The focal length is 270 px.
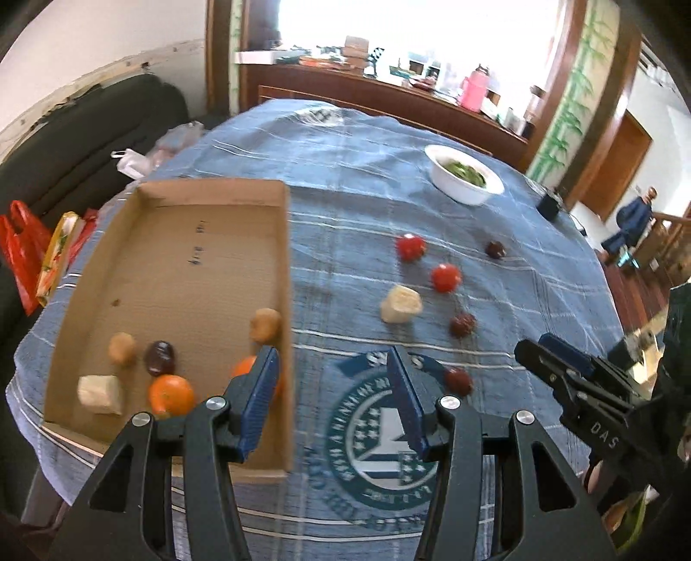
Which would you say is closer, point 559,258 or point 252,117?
point 559,258

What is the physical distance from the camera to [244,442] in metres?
0.066

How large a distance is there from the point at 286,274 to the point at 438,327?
0.509 feet

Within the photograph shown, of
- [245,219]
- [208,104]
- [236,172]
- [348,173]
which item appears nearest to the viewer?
[245,219]

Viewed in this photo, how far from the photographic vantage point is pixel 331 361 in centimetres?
21.4

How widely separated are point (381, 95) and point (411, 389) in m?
0.931

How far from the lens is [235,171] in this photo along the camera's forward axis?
0.362 meters

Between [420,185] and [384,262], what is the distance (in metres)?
0.196

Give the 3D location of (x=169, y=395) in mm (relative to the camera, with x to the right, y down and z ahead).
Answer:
(-110, 76, 143)

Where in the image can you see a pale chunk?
(100, 393)

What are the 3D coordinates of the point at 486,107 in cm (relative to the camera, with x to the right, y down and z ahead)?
(52.9, -60.1, 65.1)

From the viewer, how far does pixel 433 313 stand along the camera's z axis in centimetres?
25.7

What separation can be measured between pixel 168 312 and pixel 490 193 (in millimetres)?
459

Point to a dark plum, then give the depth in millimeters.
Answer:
(160,357), 163 millimeters

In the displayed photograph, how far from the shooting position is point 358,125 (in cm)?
53.9

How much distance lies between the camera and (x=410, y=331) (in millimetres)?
241

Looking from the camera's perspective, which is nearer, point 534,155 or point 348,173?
point 348,173

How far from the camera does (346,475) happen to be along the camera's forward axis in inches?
6.17

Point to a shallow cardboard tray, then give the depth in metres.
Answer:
[285, 259], 0.235 metres

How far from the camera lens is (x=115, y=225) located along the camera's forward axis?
222mm
